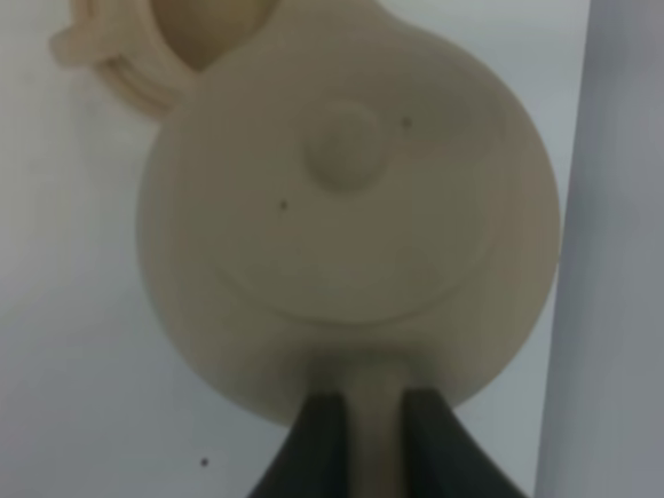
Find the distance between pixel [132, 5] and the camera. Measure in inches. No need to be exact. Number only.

7

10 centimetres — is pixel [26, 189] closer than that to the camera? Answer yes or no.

No.

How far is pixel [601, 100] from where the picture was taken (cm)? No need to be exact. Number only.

38

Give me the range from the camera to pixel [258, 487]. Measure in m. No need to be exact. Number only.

0.09

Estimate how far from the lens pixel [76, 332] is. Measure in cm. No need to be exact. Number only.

24

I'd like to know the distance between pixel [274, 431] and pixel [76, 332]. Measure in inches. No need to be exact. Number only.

4

